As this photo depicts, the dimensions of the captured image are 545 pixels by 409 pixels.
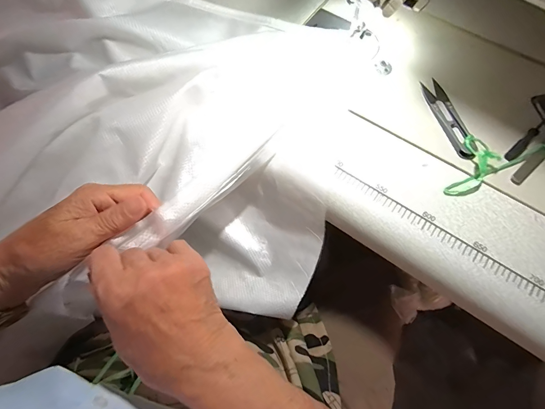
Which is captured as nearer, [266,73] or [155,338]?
[155,338]

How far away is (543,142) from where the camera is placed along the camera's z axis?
0.325m

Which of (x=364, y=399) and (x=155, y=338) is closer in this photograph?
(x=155, y=338)

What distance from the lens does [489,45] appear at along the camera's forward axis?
387mm

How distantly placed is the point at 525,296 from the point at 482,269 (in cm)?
3.8

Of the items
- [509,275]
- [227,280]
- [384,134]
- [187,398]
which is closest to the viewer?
[187,398]

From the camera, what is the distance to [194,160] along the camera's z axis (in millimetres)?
308

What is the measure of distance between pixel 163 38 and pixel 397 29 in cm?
27.3

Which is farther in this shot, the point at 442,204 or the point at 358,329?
the point at 358,329

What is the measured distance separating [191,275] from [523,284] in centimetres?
27.7

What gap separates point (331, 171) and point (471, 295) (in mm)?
168

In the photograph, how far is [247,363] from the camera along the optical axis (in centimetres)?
23.3

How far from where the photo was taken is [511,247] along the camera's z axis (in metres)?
0.293

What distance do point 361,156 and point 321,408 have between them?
226 mm

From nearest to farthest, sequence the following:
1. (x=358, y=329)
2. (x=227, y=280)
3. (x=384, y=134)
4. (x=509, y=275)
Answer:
(x=509, y=275) < (x=384, y=134) < (x=227, y=280) < (x=358, y=329)

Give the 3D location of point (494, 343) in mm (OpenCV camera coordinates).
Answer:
(478, 299, 706)

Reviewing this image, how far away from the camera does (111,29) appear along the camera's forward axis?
0.348 meters

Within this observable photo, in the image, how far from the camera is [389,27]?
1.293ft

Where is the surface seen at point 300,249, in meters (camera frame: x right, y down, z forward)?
(0.032, 0.050, 0.366)

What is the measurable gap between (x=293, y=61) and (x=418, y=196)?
0.196 meters

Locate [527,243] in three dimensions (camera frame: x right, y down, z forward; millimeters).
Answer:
(228, 34, 293)

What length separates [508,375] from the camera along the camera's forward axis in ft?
2.149

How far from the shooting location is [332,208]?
326 millimetres
